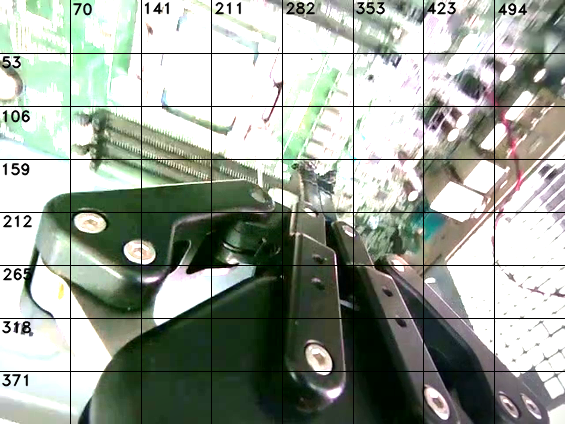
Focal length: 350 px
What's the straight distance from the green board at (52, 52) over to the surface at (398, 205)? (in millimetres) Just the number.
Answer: 222
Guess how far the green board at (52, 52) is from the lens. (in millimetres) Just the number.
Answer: 190
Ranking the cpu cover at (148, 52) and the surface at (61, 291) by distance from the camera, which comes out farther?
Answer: cpu cover at (148, 52)
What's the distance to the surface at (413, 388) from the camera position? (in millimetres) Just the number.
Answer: 64
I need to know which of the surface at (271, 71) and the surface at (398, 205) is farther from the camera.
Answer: surface at (398, 205)
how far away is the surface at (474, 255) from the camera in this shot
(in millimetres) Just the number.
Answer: 186
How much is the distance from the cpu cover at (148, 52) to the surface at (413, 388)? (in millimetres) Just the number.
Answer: 188
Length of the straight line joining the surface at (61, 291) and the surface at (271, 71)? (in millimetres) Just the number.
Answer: 148
